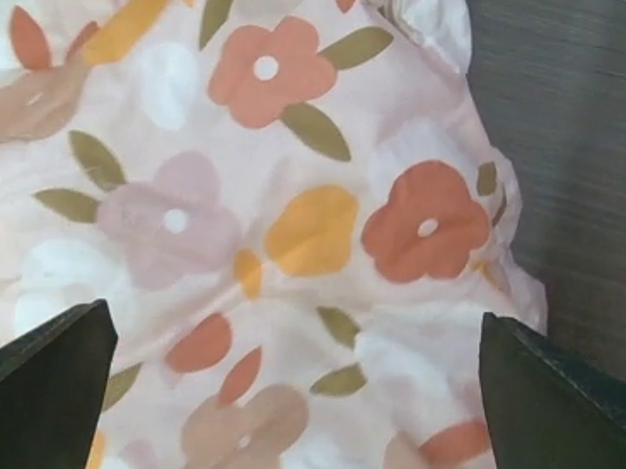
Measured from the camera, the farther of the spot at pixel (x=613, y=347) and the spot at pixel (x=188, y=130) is the spot at pixel (x=613, y=347).
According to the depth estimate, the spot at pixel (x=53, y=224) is 32.5 cm from the camera.
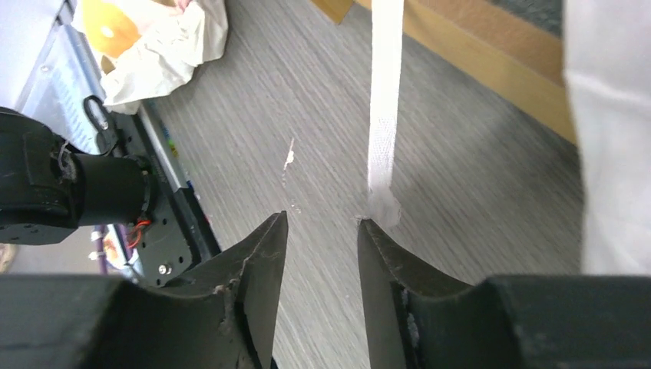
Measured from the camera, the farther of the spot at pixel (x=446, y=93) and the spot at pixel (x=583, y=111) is the spot at pixel (x=446, y=93).
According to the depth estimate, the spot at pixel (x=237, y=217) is 27.0 cm from the camera.
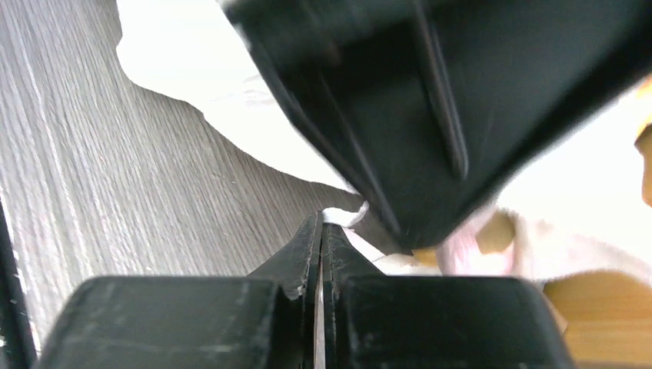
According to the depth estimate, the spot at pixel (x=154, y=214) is 21.1 cm from the camera.
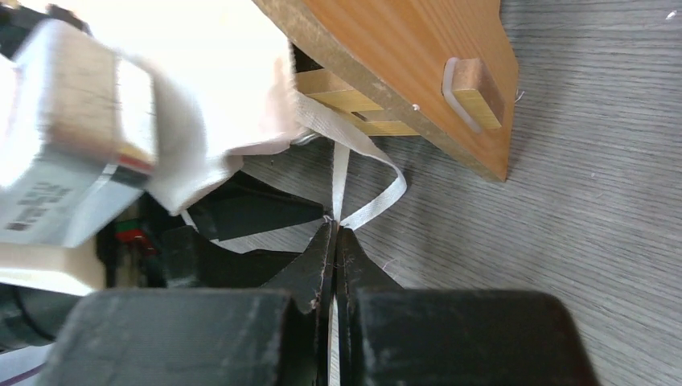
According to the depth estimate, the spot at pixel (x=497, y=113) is 11.7 cm from the camera.
